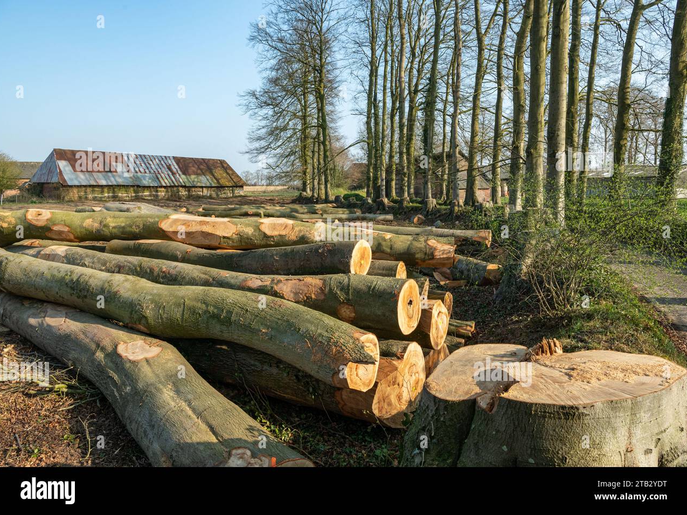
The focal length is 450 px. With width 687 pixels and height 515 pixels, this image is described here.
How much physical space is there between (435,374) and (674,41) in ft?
42.3

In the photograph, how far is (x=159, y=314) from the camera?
4.42m

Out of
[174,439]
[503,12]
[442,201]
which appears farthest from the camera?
[442,201]

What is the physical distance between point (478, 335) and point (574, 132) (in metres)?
10.2

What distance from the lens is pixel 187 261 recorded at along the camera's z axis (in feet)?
21.2

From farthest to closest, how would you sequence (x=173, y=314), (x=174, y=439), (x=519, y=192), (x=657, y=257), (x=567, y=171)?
1. (x=567, y=171)
2. (x=519, y=192)
3. (x=657, y=257)
4. (x=173, y=314)
5. (x=174, y=439)

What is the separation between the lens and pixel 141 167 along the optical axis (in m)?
34.1

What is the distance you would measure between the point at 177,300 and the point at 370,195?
965 inches

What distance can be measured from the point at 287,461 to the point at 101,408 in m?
2.25

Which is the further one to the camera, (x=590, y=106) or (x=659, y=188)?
(x=590, y=106)

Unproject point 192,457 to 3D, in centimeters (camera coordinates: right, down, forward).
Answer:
(-104, 137, 309)

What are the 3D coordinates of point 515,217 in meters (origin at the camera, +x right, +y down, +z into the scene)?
(2.46, -0.57, 6.42)

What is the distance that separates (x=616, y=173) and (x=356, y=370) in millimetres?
4289

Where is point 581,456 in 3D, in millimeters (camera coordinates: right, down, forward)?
(1281, 1070, 2425)

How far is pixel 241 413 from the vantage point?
3.59 metres

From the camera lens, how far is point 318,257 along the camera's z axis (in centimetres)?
555

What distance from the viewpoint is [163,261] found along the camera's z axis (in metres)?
5.85

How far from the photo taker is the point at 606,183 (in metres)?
5.67

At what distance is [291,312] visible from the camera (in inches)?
157

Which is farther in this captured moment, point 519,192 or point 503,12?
point 503,12

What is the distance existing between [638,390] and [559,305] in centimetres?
341

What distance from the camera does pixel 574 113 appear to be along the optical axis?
44.9 ft

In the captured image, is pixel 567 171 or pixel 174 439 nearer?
pixel 174 439
